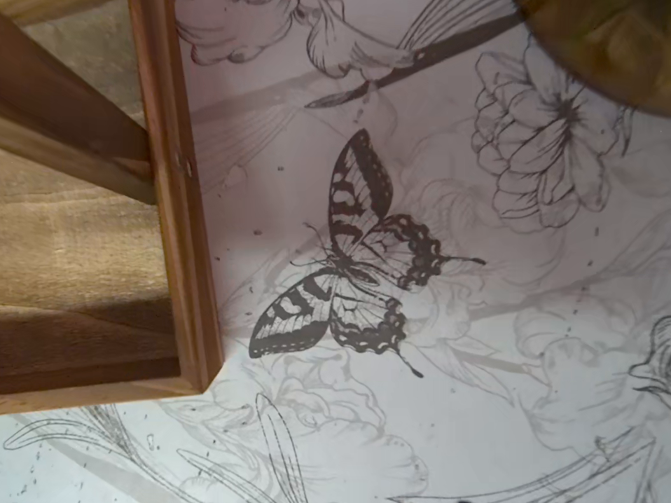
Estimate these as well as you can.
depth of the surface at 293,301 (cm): 17.1
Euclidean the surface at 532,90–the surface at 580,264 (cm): 6.1
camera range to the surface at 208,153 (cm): 16.8
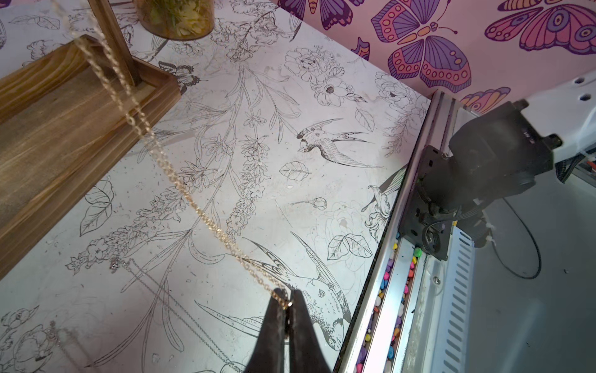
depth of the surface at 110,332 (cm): 19.7
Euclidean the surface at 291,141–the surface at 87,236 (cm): 28.2
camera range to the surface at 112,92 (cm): 31.2
